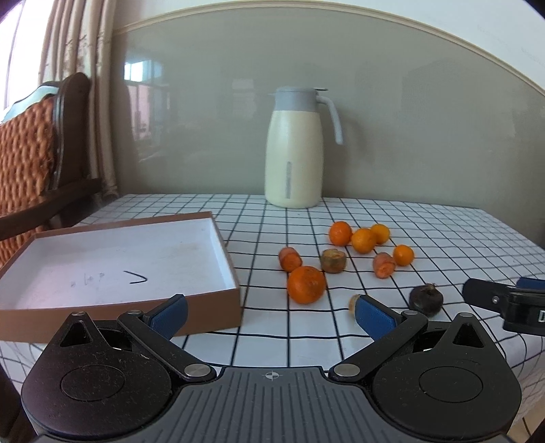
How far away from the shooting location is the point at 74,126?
20.02 inches

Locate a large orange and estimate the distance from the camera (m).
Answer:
(306,285), 0.259 m

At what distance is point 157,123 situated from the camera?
0.631m

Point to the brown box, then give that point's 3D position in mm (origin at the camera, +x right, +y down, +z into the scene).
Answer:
[204, 312], at (-61, 69, 216)

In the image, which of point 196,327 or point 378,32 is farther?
point 378,32

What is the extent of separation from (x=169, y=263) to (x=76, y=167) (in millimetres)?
529

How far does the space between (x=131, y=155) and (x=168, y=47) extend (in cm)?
34.8

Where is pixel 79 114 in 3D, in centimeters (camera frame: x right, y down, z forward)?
(-56.0, -35.0, 51.9)

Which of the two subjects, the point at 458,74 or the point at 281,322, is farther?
the point at 458,74

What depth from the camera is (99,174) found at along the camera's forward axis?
64.2cm

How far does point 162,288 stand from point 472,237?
1.982 feet

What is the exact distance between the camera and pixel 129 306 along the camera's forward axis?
0.599 ft

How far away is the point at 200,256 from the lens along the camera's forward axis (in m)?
0.355

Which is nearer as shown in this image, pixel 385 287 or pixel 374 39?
pixel 385 287

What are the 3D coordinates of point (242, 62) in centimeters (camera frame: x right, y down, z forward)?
(-8.0, -46.0, 56.2)

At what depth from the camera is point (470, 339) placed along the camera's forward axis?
0.068 meters

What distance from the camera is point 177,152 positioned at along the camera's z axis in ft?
2.173

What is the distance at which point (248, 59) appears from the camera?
559 millimetres
